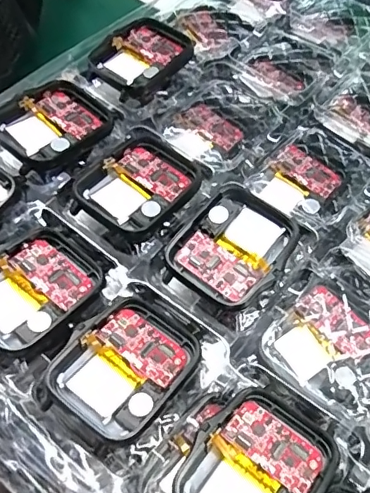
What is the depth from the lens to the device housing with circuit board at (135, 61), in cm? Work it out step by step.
Edge pixels: (121, 100), (186, 35)
Physical size across the line of sight ≈ 4.5 cm
Size in pixels = sqrt((186 - 121)^2 + (100 - 35)^2) = 92 px
Focal length ≈ 480 px
Depth = focal length * physical size / size in pixels = 480 * 4.5 / 92 = 23.5 cm
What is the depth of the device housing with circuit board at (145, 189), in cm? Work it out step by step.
Edge pixels: (97, 220), (176, 151)
Physical size across the line of sight ≈ 4.2 cm
Size in pixels = sqrt((176 - 97)^2 + (220 - 151)^2) = 105 px
Depth = focal length * physical size / size in pixels = 480 * 4.2 / 105 = 19.2 cm
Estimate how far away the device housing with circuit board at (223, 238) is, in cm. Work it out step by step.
Edge pixels: (267, 203), (197, 292)
Physical size across the line of sight ≈ 4.2 cm
Size in pixels = sqrt((267 - 197)^2 + (292 - 203)^2) = 113 px
Depth = focal length * physical size / size in pixels = 480 * 4.2 / 113 = 17.8 cm
